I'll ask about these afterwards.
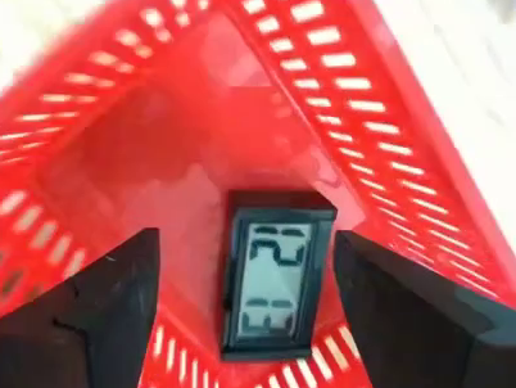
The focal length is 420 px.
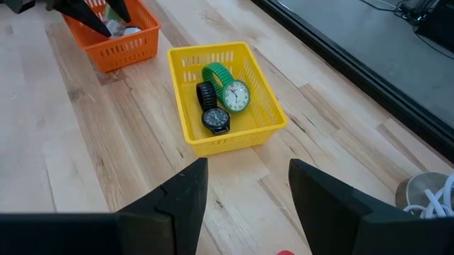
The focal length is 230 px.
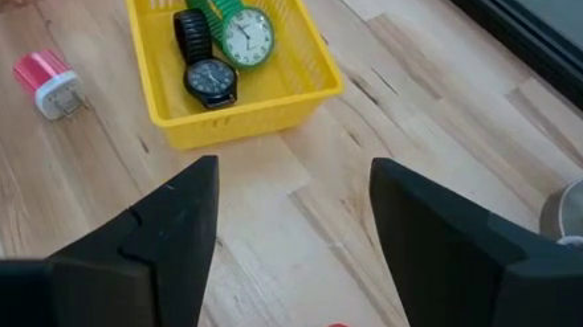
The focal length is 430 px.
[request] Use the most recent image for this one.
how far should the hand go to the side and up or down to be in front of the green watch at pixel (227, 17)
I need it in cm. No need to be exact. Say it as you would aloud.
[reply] Three centimetres to the left, then one centimetre up
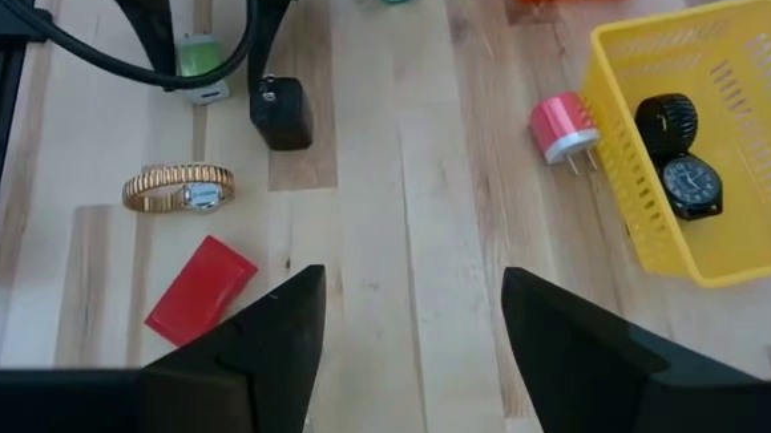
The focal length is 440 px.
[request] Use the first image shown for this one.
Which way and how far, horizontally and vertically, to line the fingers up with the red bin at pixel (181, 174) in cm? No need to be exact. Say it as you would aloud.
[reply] Two centimetres to the left, then zero centimetres up
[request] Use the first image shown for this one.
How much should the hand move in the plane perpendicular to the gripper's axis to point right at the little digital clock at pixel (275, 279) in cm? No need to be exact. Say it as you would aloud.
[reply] One centimetre to the right, then three centimetres down
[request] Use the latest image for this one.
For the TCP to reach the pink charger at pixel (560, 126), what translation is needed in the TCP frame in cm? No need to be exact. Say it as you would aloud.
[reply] Ten centimetres to the right, then one centimetre up, then seventeen centimetres forward
